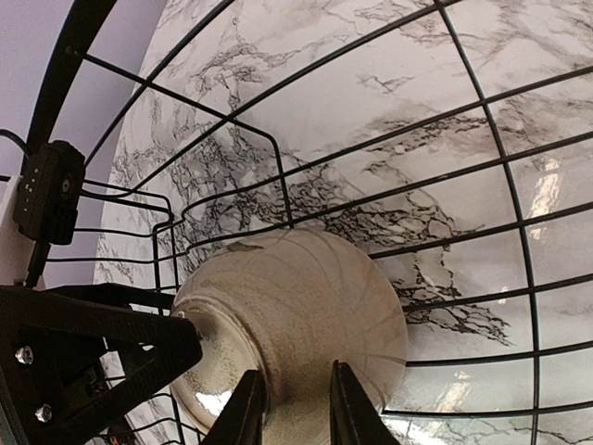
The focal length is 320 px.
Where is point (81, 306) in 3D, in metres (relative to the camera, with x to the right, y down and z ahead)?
(-0.069, 0.029, 0.088)

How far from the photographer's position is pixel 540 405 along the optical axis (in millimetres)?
100

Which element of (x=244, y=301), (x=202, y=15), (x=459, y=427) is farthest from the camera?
(x=202, y=15)

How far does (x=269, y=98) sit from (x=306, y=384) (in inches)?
7.99

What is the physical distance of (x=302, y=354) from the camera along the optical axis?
9.6 cm

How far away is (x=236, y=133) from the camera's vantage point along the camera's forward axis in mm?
255

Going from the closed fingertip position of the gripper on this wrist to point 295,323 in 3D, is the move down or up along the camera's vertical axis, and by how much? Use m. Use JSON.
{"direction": "up", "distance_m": 0.019}

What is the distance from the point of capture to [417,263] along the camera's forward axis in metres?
0.152

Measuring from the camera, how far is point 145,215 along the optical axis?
35.8 cm

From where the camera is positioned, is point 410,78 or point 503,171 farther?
point 410,78

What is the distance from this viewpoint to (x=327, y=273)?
4.68 inches

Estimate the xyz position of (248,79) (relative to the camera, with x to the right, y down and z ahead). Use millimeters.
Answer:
(-34, -119, 252)

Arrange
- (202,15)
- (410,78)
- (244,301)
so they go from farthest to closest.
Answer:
1. (202,15)
2. (410,78)
3. (244,301)

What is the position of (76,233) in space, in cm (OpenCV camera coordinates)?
(-38.1, 2.3, 48.6)

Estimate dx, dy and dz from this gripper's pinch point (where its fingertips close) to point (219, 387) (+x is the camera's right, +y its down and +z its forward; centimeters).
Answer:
(-2.6, 0.8, 0.9)

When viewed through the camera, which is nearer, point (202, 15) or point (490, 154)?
point (490, 154)

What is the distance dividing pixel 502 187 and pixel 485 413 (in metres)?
0.111

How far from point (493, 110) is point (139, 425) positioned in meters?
0.527

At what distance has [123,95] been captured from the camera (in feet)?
1.625

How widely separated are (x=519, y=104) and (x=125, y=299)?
25.1 centimetres

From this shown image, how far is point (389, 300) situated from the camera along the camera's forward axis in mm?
125

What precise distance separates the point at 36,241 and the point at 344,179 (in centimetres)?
17.8

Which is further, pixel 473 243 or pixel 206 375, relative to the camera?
pixel 473 243

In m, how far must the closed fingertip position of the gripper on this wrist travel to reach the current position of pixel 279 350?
0.012

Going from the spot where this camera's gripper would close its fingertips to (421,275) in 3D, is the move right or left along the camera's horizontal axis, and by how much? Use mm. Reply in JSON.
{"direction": "right", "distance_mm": 66}

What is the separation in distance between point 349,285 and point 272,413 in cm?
5.5

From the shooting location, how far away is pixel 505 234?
0.409 ft
